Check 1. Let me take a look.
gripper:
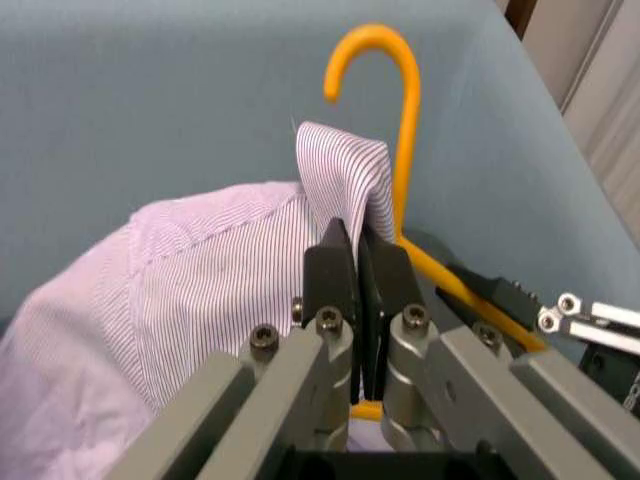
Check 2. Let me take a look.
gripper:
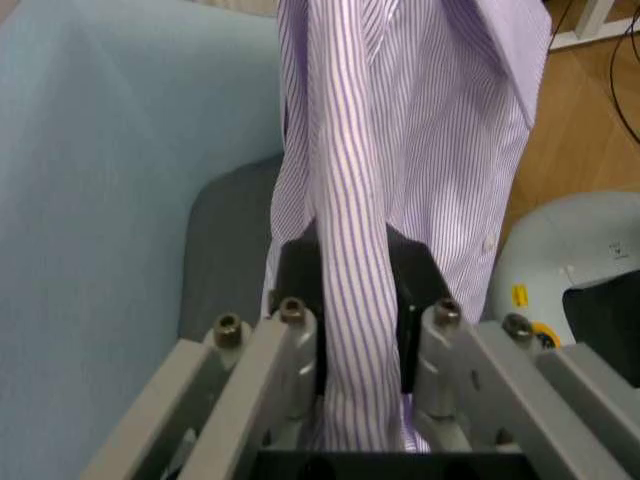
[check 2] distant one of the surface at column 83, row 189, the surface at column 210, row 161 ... The surface at column 210, row 161
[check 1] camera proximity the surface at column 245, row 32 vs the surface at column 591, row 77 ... The surface at column 245, row 32
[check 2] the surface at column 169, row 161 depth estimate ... 0.692 m
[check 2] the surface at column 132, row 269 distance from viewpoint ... 0.560 m
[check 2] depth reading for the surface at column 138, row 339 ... 0.551 m
